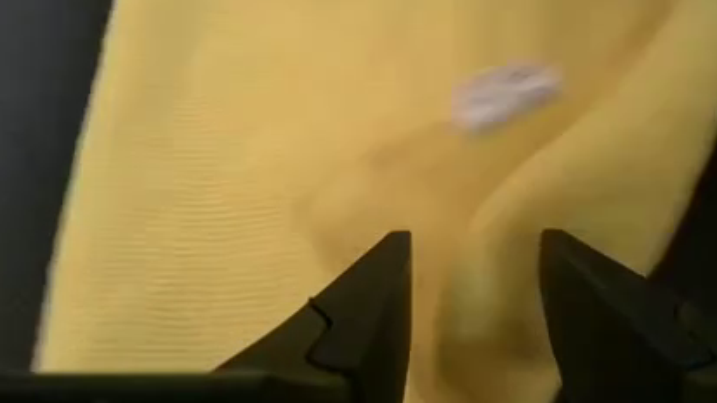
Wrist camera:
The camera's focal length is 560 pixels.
Which way should the gripper drift, right or left, to steer clear of the white care label located at [511, 89]?
A) right B) left
B
Which image direction, right or left, takes a centred tool toward the white care label located at [511, 89]?
A) right B) left
A
